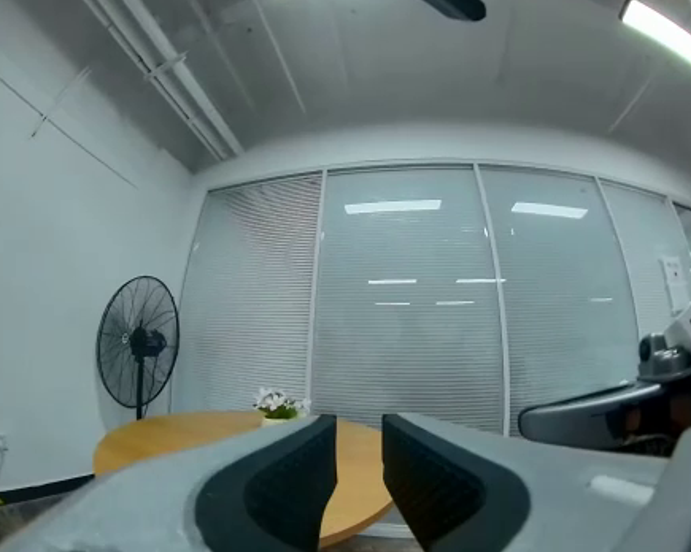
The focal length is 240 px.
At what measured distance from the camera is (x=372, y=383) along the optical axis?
4.035 ft

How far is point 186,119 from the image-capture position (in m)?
1.595

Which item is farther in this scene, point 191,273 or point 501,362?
point 191,273

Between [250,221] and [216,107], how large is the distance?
133.5 centimetres

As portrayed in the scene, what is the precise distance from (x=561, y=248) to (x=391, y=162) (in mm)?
1336

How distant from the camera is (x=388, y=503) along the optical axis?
375 millimetres

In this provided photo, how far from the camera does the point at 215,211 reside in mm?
1883

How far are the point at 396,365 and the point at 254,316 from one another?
93.5cm

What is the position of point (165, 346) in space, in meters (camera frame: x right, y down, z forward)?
(-1.131, 0.419, 1.277)

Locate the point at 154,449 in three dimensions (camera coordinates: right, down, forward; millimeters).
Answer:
(-552, 476, 479)

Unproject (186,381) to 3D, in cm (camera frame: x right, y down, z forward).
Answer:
(-113.2, 72.1, 143.3)

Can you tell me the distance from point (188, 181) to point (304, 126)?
46.92 inches

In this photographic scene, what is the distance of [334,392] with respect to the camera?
1250 millimetres

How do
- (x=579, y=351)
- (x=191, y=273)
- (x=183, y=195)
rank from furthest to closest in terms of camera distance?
(x=183, y=195)
(x=191, y=273)
(x=579, y=351)

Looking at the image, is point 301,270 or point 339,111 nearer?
point 301,270

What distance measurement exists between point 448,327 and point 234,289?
1.409 m

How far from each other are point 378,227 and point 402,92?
1.545 metres

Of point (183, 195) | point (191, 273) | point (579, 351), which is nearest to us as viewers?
point (579, 351)

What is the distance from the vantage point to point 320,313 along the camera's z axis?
4.668ft

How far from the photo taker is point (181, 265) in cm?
173.5

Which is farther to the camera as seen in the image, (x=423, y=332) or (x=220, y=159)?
(x=220, y=159)

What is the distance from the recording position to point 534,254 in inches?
50.71

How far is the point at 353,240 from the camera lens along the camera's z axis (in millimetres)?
1545
